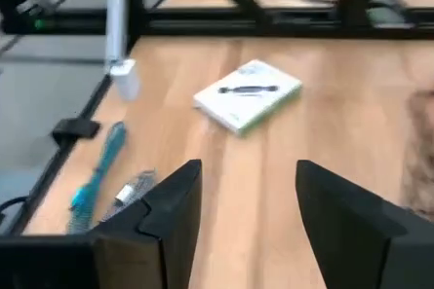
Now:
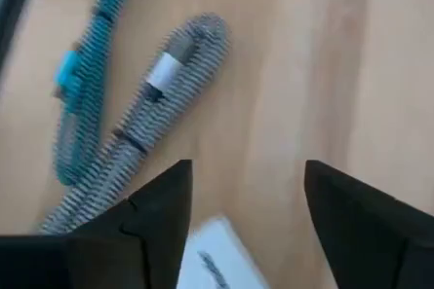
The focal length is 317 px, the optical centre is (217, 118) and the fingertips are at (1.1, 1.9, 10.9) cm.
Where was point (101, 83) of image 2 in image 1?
[94, 201]
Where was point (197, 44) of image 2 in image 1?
[143, 181]
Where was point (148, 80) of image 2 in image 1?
[116, 196]
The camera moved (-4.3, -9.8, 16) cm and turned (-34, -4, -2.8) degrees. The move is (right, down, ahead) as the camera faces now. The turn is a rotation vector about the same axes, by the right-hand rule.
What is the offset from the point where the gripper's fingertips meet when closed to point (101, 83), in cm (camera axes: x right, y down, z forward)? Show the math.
In image 1: (94, 201)
Lens distortion: small
Without the rotation = (94, 201) rotated by (34, 4, 2.8) degrees = (117, 1)
Shift in y = 1 − 83 = -82 px
Pixels from centre = 1 − 118 = -117 px
Depth = (focal length × move down − pixels from centre × move ahead) ÷ shift = (317 × (-9.8) − (-117) × 16) ÷ (-82) = (-3106.6 − (-1872)) ÷ (-82) = -1234.6 ÷ (-82) = 15.1 cm
Right of the camera = (x − centre x) × depth ÷ focal length = (101 − 217) × 15.1 ÷ 317 = -5.5 cm
Down from the camera = (y − centre y) × depth ÷ focal length = (83 − 118) × 15.1 ÷ 317 = -1.7 cm
Offset = (right, down, depth) − fingertips = (-5.5, -1.7, 15.1) − (1.1, 1.9, 10.9) = (-6.6, -3.6, 4.2) cm
Would the fingertips close on that exact spot? no
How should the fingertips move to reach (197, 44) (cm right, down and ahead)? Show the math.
In image 1: (143, 181)
Lens distortion: small
Without the rotation = (143, 181) rotated by (34, 4, 2.8) degrees = (164, -18)
Shift in y = -18 − 44 = -62 px
Pixels from centre = -18 − 118 = -136 px
Depth = (focal length × move down − pixels from centre × move ahead) ÷ shift = (317 × (-9.8) − (-136) × 16) ÷ (-62) = (-3106.6 − (-2176)) ÷ (-62) = -930.6 ÷ (-62) = 15.0 cm
Right of the camera = (x − centre x) × depth ÷ focal length = (197 − 217) × 15.0 ÷ 317 = -0.9 cm
Down from the camera = (y − centre y) × depth ÷ focal length = (44 − 118) × 15.0 ÷ 317 = -3.5 cm
Offset = (right, down, depth) − fingertips = (-0.9, -3.5, 15.0) − (1.1, 1.9, 10.9) = (-2.0, -5.4, 4.1) cm
Would the fingertips close on that exact spot? no
